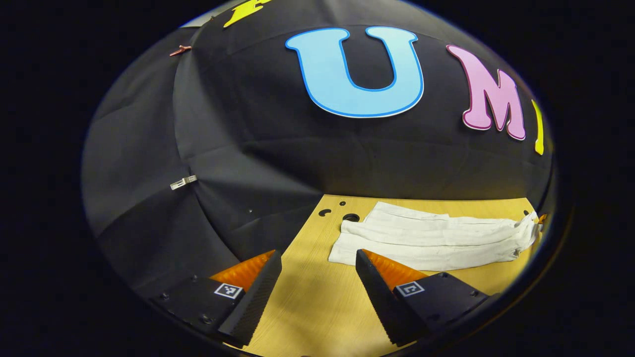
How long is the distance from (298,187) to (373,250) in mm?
385

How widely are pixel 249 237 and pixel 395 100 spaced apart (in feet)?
2.553

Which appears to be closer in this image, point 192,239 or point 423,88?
point 423,88

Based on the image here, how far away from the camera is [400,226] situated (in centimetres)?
42.4

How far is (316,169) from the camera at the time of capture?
1.785ft

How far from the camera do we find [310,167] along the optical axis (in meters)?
0.545

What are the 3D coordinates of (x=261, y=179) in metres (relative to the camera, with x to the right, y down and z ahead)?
(-0.217, -0.008, 0.586)

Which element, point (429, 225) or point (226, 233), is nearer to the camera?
point (429, 225)

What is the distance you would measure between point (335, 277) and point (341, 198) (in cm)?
37.7

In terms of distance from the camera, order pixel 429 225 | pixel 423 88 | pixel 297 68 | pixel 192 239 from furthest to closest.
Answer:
pixel 192 239, pixel 429 225, pixel 297 68, pixel 423 88

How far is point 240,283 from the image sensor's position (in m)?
0.080

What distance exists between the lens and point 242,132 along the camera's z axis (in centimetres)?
49.4

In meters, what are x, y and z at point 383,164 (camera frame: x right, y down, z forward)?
(0.199, -0.059, 0.448)

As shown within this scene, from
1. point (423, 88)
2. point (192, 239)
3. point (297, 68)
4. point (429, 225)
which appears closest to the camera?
point (423, 88)

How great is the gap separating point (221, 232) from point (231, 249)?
114 millimetres

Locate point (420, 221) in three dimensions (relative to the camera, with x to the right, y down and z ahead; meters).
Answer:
(0.334, 0.147, 0.419)

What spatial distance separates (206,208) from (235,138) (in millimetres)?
345

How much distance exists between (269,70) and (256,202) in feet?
1.787

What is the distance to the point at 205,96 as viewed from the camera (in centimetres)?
40.7

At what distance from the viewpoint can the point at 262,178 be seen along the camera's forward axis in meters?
0.585

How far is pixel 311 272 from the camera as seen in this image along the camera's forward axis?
32.8 centimetres

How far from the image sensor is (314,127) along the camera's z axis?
1.387ft
